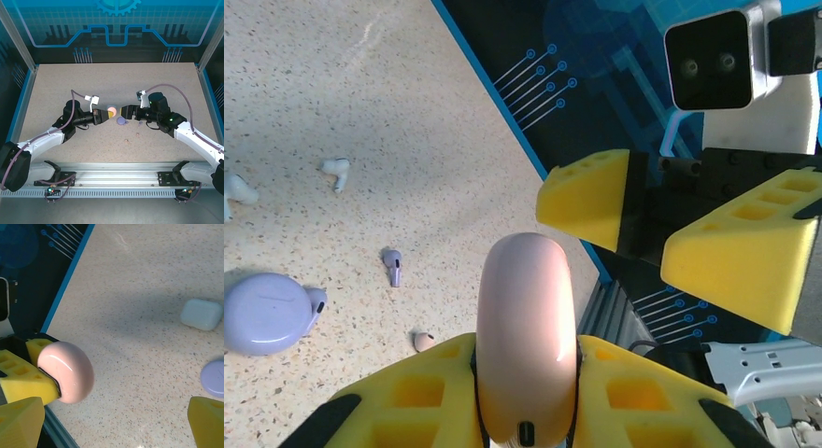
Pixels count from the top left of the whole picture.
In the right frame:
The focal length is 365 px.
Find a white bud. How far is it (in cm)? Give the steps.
Position in the image: (336, 170)
Edges: (335, 159), (335, 191)
Apparent span = 191 - 159 = 32 px
Real span ~ 2.8 cm
Distance = focal length * real span / apparent span = 365 * 2.8 / 32 = 31.9 cm
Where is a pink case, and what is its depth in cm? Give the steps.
Position in the image: (525, 317)
Edges: (475, 340), (576, 340)
Apparent span = 576 - 475 = 101 px
Real span ~ 1.9 cm
Distance = focal length * real span / apparent span = 365 * 1.9 / 101 = 6.9 cm
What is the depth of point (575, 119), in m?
0.699
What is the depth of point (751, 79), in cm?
15.1
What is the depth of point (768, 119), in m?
0.161
